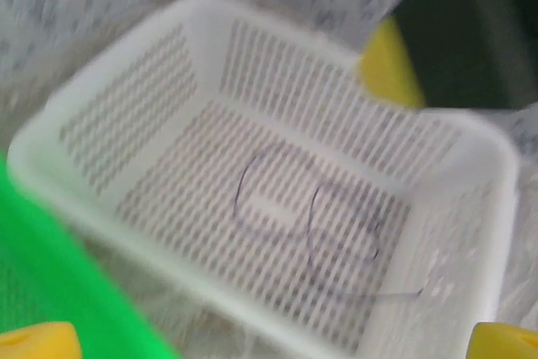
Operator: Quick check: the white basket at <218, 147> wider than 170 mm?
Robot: Yes
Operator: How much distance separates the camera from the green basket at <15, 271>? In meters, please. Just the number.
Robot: 0.323
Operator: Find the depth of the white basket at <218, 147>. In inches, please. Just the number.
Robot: 16.4
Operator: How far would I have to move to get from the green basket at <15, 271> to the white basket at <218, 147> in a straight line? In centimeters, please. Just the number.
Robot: 21.8
